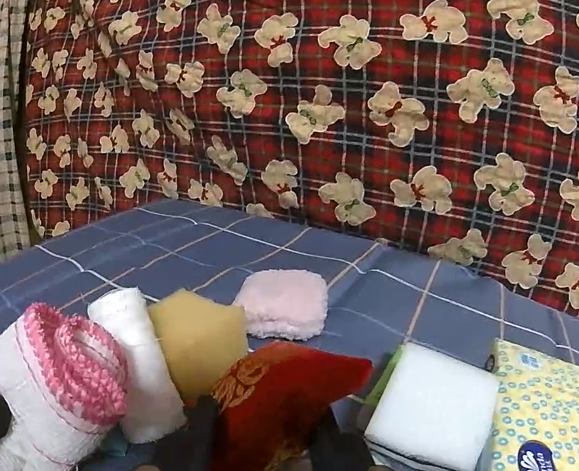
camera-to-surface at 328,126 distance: 43.4 centimetres
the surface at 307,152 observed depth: 45.7 centimetres
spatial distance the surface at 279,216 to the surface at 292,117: 15.4 centimetres
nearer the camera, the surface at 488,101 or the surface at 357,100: The surface at 488,101
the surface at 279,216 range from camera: 53.7 centimetres
